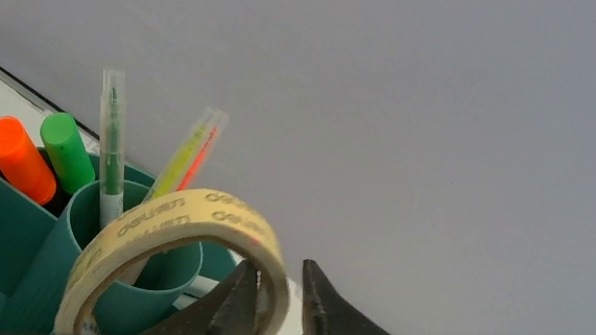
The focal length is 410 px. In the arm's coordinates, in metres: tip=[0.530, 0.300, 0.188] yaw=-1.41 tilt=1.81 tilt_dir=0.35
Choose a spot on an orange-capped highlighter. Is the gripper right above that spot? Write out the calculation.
Orange-capped highlighter: at (7, 142)
Where the gripper would land: (261, 285)
Error right in the image ≈ -0.110 m
Error up in the image ≈ 0.045 m
Image right, in the arm's axes = (cos(yaw), sin(yaw)) = (cos(-1.41), sin(-1.41)) = (0.160, -0.987)
Image up, in the arm's axes = (-sin(yaw), cos(yaw)) = (0.987, 0.160)
Move = error right × image right + error up × image up = -0.110 × (0.160, -0.987) + 0.045 × (0.987, 0.160) = (0.027, 0.116) m
Goal = tip + move = (0.530, 0.300) + (0.027, 0.116) = (0.557, 0.416) m
Length of the move = √(0.027² + 0.116²) = 0.119 m
Lined up (within 0.02 m)? 0.119 ≥ 0.02, so no
